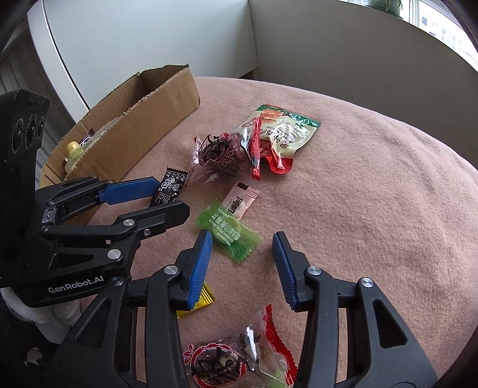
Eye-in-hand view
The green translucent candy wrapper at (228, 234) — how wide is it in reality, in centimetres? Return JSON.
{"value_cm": 2.2}

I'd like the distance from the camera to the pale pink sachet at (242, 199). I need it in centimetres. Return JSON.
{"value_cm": 14.6}

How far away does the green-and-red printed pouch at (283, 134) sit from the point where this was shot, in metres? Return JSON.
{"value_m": 0.168}

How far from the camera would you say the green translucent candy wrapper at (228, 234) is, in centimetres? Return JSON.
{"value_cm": 13.0}

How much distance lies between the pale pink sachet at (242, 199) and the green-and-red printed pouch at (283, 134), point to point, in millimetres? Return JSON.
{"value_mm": 76}

